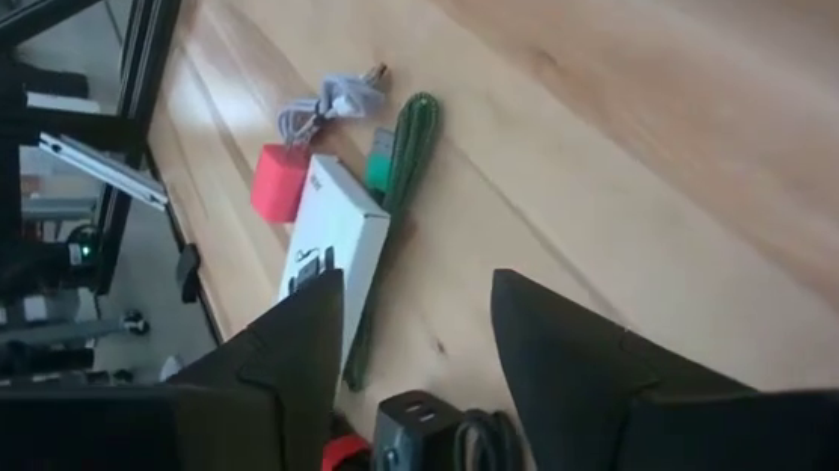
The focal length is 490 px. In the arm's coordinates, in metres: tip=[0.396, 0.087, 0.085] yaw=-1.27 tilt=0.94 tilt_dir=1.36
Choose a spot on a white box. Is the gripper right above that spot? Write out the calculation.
White box: at (343, 222)
Spot straight below the gripper: (616, 265)
Error right in the image ≈ -0.115 m
Error up in the image ≈ 0.016 m
Image right, in the arm's axes = (cos(yaw), sin(yaw)) = (cos(-1.27), sin(-1.27)) = (0.296, -0.955)
Image up, in the arm's axes = (-sin(yaw), cos(yaw)) = (0.955, 0.296)
Move = error right × image right + error up × image up = -0.115 × (0.296, -0.955) + 0.016 × (0.955, 0.296) = (-0.019, 0.115) m
New position = tip + move = (0.396, 0.087) + (-0.019, 0.115) = (0.377, 0.202) m
Length of the move = √((-0.019)² + 0.115²) = 0.117 m
Lined up (within 0.02 m)? 0.117 ≥ 0.02, so no
